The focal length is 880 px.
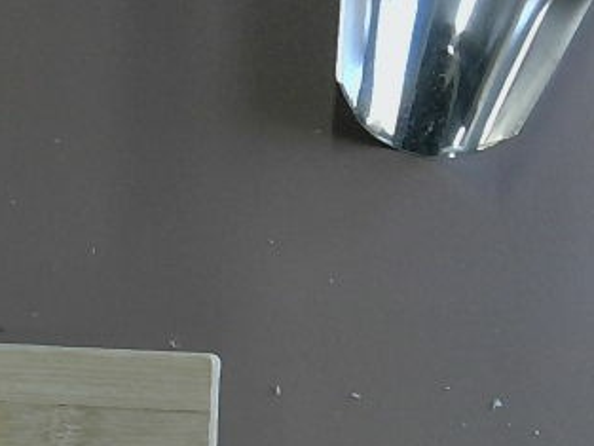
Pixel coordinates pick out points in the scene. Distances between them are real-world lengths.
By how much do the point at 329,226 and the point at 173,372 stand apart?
79 mm

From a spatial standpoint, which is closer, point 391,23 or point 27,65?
point 391,23

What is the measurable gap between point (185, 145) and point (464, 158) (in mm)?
105

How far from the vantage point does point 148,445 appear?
306 millimetres

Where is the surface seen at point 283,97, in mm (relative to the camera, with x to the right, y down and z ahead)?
(-5, -47, 336)

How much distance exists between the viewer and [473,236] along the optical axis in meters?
0.33

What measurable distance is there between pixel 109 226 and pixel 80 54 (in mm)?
67

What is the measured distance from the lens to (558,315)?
0.33 metres

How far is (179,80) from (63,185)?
0.194 ft

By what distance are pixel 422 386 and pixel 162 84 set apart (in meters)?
0.15

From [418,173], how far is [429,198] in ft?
0.03

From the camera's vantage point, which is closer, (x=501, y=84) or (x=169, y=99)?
(x=501, y=84)

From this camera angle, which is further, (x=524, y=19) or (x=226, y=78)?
(x=226, y=78)

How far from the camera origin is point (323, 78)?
1.104 feet

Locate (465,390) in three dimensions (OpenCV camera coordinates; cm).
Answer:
(6.3, 6.2, 32.3)

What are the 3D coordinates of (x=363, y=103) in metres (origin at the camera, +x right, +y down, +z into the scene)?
(0.024, -0.043, 0.321)

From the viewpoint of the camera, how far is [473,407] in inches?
12.70

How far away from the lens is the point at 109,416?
0.31 meters

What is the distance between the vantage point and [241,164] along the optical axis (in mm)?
333

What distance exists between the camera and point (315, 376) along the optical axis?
324mm

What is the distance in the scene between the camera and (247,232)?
1.084ft
